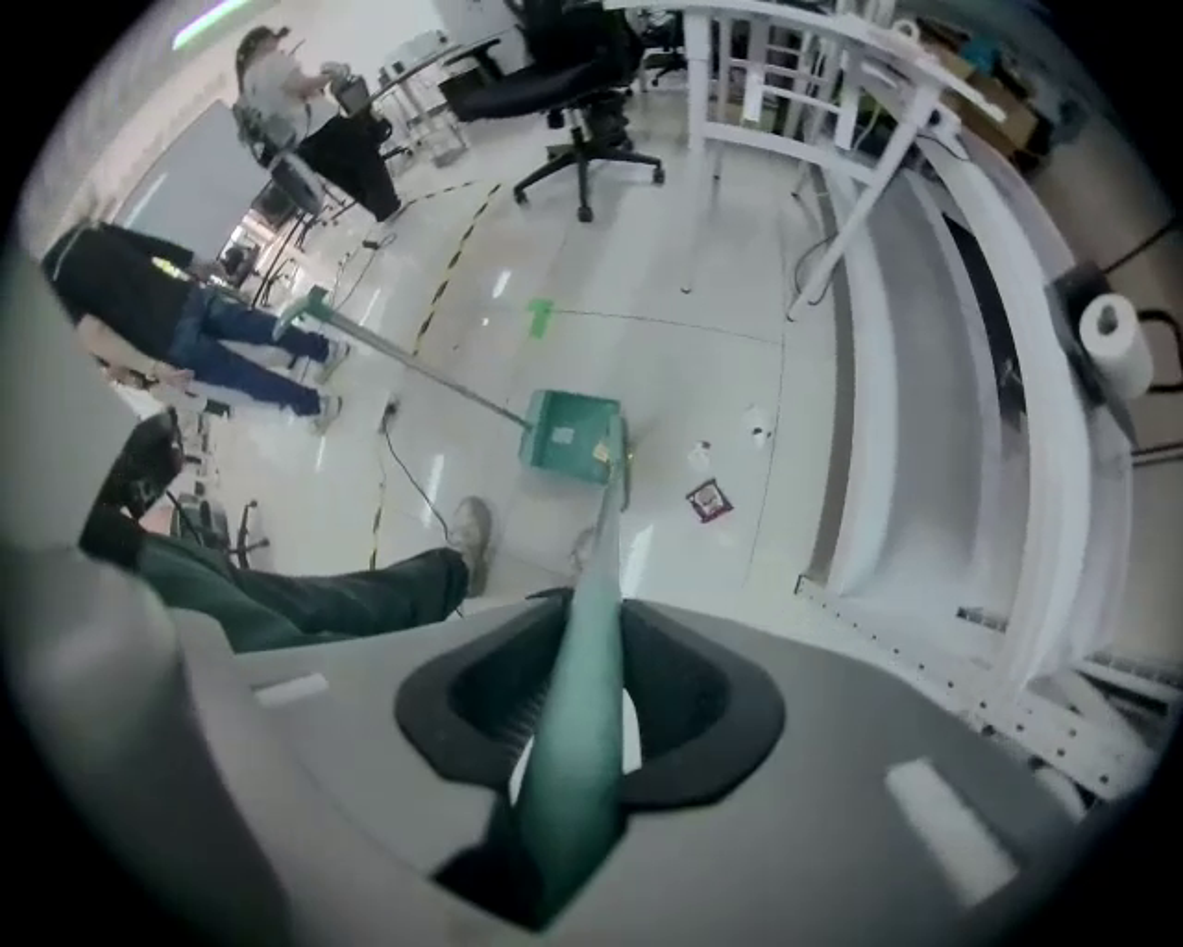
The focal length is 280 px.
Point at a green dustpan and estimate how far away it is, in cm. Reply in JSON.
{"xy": [570, 435], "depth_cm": 81.4}
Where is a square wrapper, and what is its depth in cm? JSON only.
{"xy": [707, 498], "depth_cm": 70.3}
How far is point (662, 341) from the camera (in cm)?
79.4
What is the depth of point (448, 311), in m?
0.99
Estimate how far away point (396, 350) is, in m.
0.33
